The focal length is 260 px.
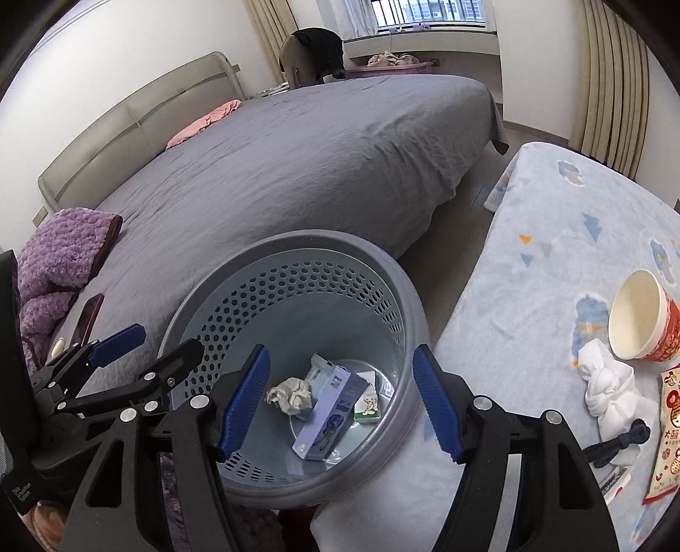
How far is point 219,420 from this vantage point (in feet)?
0.226

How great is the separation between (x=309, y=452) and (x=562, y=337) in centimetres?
34.4

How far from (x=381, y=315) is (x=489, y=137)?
3.218 feet

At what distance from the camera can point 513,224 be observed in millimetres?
233

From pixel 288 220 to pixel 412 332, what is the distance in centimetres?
25.3

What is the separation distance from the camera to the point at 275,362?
388 mm

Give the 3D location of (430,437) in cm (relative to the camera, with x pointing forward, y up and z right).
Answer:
(14.4, -9.6, 5.7)

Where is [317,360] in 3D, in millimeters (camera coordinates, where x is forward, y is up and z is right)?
(426, -119, -41)

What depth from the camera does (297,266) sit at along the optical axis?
30.6cm

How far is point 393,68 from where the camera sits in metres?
1.449

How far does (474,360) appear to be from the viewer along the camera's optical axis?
6.58 inches

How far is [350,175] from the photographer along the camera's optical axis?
39.5 centimetres

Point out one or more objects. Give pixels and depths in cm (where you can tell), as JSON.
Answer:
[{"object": "bin", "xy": [298, 246], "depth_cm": 28.4}, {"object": "table", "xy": [553, 255], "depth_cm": 19.8}, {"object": "paper bowl", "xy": [638, 323]}, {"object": "snack packet", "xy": [670, 425]}, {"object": "knotted white tissue", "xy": [608, 387]}]

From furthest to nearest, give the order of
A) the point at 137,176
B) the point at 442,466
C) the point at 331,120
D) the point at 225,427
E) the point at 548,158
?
the point at 137,176 → the point at 331,120 → the point at 548,158 → the point at 442,466 → the point at 225,427

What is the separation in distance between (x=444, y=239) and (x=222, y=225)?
0.688 m

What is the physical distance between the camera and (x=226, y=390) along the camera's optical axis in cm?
8.3

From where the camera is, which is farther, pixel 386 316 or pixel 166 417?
pixel 386 316

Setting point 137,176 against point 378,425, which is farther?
point 137,176
